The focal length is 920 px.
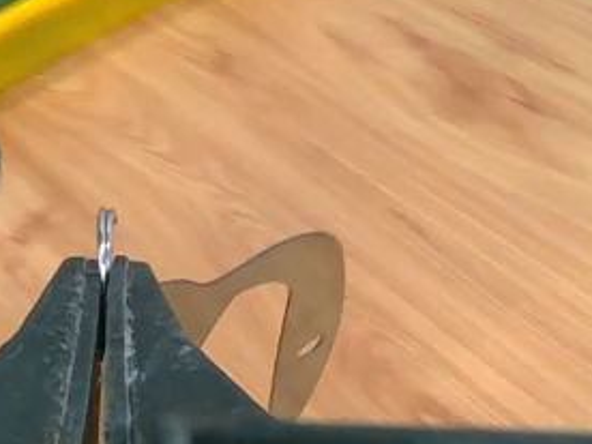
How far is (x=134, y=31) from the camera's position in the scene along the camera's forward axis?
2.170 feet

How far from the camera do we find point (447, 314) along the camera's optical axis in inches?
19.77

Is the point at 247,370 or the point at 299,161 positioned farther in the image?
the point at 299,161

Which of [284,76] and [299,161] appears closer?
[299,161]

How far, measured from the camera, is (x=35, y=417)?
0.267 feet

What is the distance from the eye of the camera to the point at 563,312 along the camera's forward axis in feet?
1.65

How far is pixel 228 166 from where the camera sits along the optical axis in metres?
0.57

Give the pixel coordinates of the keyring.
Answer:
(104, 232)

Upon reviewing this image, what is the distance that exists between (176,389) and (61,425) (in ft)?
0.04

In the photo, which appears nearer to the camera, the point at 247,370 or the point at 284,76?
the point at 247,370

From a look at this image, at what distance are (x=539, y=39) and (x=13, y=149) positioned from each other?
13.92 inches

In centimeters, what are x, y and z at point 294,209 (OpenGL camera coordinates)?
(-0.3, 0.8, -54.8)

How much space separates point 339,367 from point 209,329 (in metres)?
0.07

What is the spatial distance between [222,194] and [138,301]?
1.435 ft

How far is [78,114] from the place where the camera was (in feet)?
1.97

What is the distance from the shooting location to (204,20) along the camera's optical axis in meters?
0.67

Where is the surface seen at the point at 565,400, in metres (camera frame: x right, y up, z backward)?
(0.122, -0.083, -0.472)

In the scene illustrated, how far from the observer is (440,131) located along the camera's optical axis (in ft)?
1.93
